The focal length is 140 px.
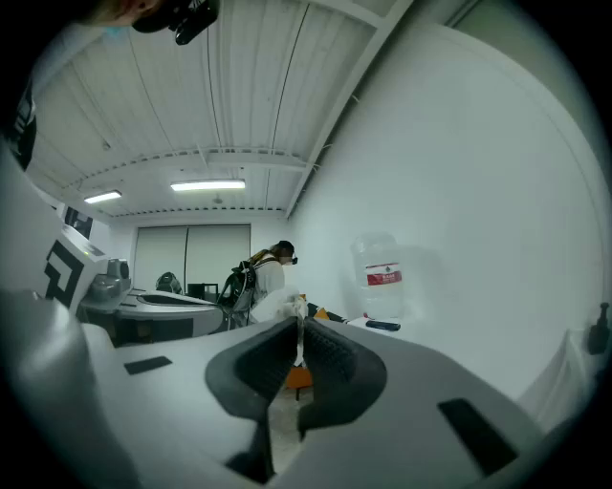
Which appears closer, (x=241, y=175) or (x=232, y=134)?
(x=232, y=134)

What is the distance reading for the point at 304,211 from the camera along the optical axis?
8.651 ft

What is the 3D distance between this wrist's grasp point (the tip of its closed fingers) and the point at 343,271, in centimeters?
140.9

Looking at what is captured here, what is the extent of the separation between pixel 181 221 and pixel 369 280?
4249mm

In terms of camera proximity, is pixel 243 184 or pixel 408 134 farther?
pixel 243 184

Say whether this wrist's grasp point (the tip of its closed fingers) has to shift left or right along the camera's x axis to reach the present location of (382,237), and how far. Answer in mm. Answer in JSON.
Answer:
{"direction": "right", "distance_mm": 412}

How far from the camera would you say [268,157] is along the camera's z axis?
188.5 centimetres

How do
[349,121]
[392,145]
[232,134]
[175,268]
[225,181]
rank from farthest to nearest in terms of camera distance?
[175,268] → [225,181] → [232,134] → [349,121] → [392,145]

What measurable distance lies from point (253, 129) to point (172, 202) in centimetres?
273.5

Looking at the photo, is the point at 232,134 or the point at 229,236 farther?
the point at 229,236

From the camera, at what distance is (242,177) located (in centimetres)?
229.5

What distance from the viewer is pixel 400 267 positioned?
0.672 m

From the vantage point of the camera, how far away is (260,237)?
3411 mm

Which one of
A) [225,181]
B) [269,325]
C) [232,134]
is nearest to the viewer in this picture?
[269,325]

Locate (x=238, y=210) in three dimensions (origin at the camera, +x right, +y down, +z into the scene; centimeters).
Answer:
(-167.0, -89.4, 340.1)

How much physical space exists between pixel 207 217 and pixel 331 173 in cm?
313.3

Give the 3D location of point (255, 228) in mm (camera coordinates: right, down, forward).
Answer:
(-1208, -426, 3436)

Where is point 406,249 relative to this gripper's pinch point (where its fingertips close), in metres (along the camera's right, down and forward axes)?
(0.620, -0.031, 0.661)

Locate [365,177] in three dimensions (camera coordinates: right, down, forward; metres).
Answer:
(0.514, -0.584, 1.105)

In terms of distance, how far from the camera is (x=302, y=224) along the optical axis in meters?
2.723

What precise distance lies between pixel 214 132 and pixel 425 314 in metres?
2.623

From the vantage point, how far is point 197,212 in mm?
3114

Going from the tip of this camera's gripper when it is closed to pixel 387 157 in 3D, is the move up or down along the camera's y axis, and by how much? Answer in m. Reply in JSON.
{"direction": "up", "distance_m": 0.689}

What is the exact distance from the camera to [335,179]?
1.600 m

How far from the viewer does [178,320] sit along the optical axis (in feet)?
0.301

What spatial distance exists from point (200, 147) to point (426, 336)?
270.5 centimetres

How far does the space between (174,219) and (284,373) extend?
446.3 centimetres
